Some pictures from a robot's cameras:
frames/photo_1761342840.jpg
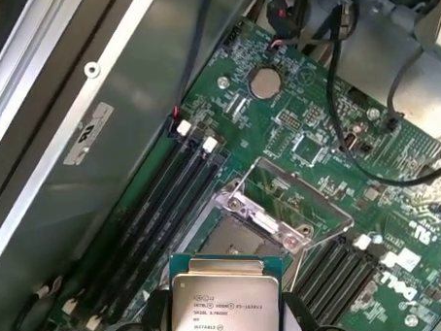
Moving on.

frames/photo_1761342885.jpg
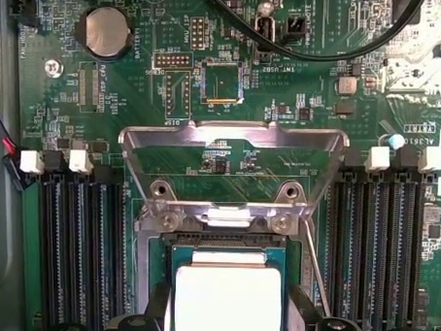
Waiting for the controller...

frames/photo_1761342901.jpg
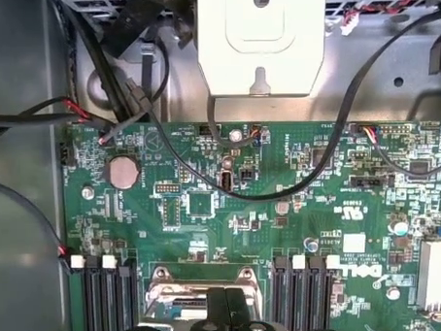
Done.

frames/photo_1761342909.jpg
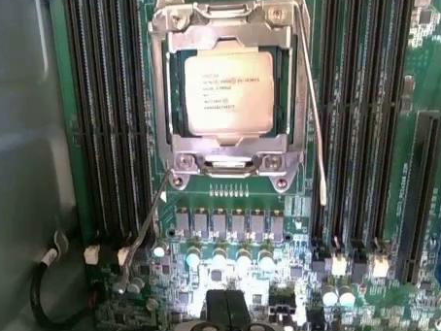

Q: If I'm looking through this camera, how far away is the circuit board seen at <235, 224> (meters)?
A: 0.212 m
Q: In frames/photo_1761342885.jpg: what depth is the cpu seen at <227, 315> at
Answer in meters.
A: 0.141 m
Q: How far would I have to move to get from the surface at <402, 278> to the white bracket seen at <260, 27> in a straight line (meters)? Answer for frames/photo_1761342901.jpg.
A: 0.187 m
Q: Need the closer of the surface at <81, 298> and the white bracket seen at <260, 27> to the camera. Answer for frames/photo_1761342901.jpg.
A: the white bracket seen at <260, 27>
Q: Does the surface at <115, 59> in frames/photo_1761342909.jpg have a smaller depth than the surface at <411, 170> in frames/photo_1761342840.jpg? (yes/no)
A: yes
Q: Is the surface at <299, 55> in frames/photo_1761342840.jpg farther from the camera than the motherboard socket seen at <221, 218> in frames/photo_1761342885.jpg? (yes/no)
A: yes
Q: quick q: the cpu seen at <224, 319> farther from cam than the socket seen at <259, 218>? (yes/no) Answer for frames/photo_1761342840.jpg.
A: no
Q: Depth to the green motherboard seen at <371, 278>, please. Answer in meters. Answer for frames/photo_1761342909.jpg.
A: 0.218 m
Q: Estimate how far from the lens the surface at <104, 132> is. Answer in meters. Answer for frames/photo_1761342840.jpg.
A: 0.177 m
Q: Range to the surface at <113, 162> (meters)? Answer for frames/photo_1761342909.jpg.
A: 0.214 m
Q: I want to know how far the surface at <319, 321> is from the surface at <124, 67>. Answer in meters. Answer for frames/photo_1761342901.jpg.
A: 0.212 m
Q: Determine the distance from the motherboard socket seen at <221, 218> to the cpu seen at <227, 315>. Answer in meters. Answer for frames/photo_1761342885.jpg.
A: 0.040 m
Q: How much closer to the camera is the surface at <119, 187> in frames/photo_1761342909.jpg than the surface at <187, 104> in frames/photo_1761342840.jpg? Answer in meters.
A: 0.054 m
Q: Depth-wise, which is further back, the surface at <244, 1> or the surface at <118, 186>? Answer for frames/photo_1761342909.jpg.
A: the surface at <118, 186>
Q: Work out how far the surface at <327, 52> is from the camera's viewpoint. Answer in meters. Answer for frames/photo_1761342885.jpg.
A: 0.166 m
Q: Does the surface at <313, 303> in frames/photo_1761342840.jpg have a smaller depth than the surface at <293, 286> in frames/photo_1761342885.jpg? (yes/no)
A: no
